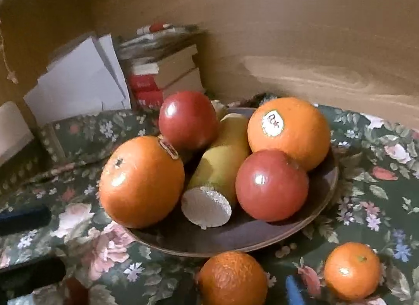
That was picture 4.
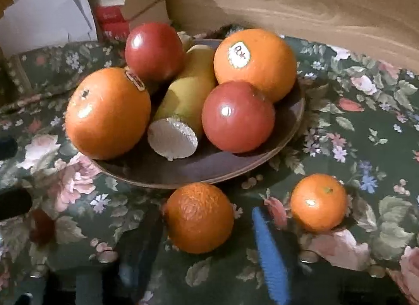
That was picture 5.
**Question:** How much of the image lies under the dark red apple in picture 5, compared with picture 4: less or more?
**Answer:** More.

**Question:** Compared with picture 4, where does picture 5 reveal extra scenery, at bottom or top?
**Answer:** Bottom.

